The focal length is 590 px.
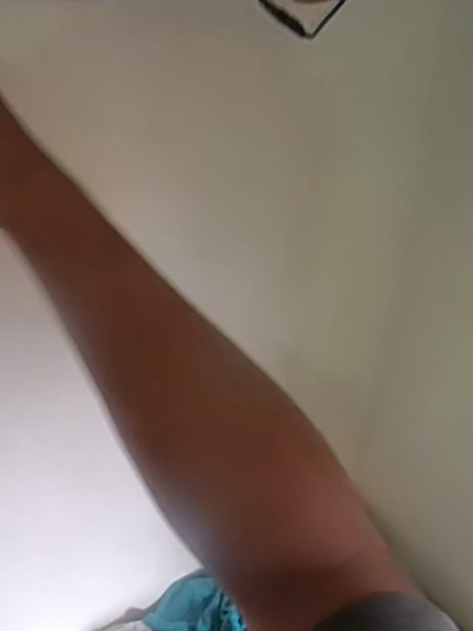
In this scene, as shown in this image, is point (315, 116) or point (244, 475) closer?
point (244, 475)

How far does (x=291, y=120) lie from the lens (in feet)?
2.222

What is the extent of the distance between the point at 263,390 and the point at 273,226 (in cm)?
42.8

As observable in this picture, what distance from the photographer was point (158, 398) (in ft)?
1.008

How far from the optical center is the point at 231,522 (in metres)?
0.298

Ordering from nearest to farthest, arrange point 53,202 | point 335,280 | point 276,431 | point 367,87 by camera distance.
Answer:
point 53,202 < point 276,431 < point 367,87 < point 335,280

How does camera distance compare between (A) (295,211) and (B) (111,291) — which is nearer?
(B) (111,291)

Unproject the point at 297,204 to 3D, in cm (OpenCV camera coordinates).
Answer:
(6.6, -12.3, 71.1)

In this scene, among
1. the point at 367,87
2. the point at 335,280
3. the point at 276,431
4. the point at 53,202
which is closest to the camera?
the point at 53,202

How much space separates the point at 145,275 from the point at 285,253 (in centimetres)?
43.8

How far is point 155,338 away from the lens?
0.308 metres

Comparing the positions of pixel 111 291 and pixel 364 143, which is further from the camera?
pixel 364 143

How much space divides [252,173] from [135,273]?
0.421 m

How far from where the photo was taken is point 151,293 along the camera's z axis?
0.306 meters

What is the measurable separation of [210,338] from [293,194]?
42.5 centimetres

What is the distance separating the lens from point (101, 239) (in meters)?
0.292

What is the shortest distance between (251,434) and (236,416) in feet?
0.040

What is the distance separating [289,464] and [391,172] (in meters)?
0.478

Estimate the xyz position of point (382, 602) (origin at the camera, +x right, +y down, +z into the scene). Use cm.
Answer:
(6.4, 12.6, 25.5)

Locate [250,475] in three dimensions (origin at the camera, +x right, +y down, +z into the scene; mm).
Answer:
(7, 83, 304)

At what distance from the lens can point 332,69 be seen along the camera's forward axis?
655 millimetres

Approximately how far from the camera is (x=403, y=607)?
25.6 cm

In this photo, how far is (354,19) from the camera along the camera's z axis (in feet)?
2.068
